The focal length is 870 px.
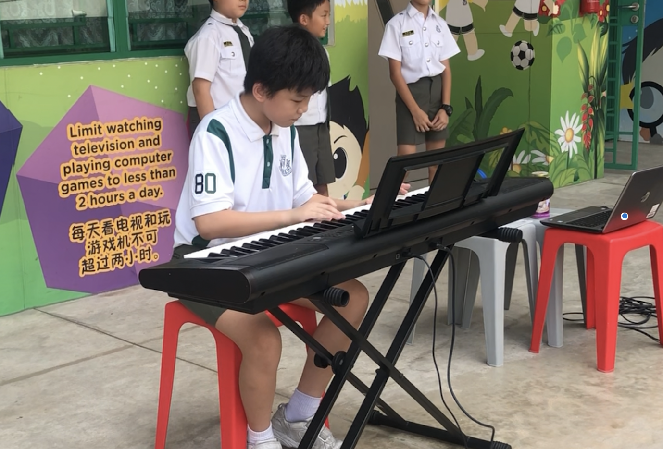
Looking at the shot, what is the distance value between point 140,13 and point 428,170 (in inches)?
114

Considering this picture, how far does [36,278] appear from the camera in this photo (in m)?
4.23

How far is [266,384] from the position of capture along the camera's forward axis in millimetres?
2383

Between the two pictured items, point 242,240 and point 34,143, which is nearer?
point 242,240

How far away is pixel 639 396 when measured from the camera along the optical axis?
3055mm

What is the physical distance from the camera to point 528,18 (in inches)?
248

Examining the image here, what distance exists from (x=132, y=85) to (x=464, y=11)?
3058 millimetres

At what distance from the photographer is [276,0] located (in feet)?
17.3

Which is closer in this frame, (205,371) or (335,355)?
(335,355)

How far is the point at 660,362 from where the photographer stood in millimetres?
3373

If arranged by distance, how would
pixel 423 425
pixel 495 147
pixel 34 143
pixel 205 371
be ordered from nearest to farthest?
pixel 495 147
pixel 423 425
pixel 205 371
pixel 34 143

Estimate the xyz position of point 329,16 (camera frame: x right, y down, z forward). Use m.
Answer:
(-0.01, -1.28, 5.36)

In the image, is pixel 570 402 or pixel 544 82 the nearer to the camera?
pixel 570 402

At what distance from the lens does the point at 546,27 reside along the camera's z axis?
624 centimetres

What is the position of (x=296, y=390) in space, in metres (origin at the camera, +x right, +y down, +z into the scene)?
(-0.11, 0.51, 2.68)

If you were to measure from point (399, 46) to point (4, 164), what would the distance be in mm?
2555

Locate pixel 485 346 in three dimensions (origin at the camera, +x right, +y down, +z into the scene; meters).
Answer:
(0.62, 0.50, 3.52)

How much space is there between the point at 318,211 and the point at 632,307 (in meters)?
2.25

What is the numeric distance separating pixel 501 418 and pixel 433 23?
10.7 feet

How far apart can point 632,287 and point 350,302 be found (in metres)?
2.24

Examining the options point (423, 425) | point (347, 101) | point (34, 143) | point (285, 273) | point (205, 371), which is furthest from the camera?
point (347, 101)

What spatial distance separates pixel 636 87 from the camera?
23.4 feet

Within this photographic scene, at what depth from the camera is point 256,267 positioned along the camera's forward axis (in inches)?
74.0
